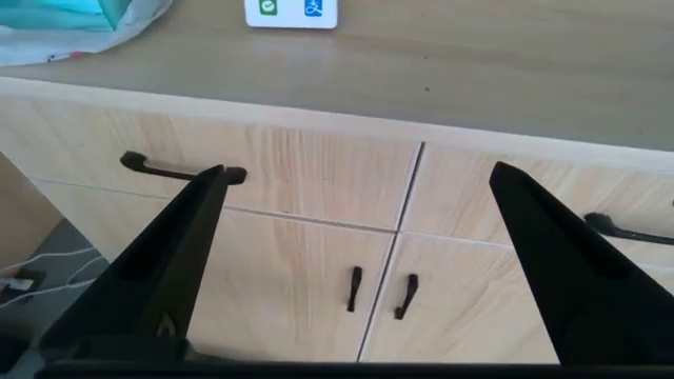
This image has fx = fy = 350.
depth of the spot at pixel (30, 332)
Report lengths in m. That's 1.015 metres.
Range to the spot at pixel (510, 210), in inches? 4.4 inches from the camera.
